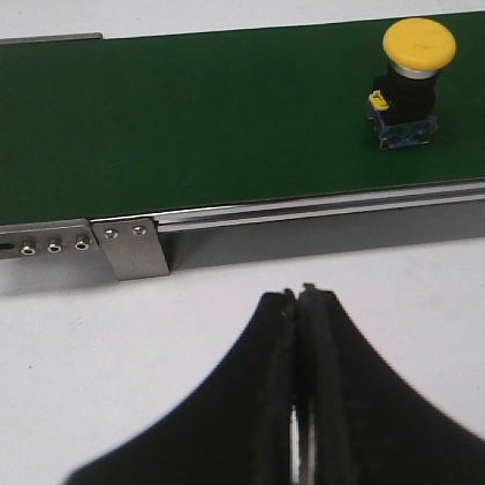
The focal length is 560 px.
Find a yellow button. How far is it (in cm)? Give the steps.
Position in the image: (417, 43)
Edge pixels: (384, 44), (455, 44)
Apparent span = 455 - 384 = 71 px
Real span ≈ 3.8 cm
Distance = focal length · real span / apparent span = 560 · 3.8 / 71 = 30.0 cm
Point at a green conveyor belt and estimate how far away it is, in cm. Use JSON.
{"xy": [153, 123], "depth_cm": 35.4}
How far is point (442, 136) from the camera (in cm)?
35.2
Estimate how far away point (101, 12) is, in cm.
51.6
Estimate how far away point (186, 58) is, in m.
0.388
